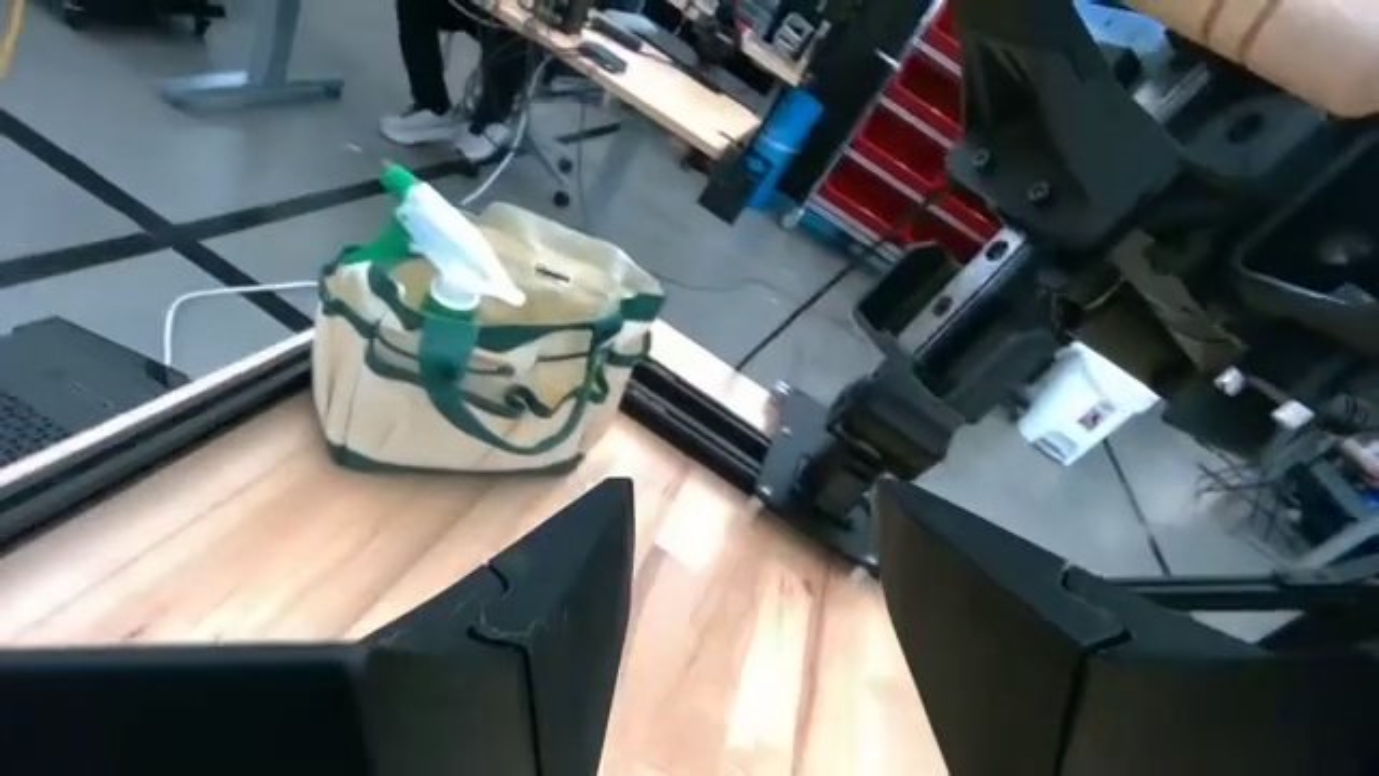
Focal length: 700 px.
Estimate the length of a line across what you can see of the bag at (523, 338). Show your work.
True size ≈ 20.3 cm
Endpoints: (315, 338), (649, 338)
Size in the image = 649 - 315 = 334 px
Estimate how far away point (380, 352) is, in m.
0.361
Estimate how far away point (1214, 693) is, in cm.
4.5
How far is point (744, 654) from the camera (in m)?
0.474
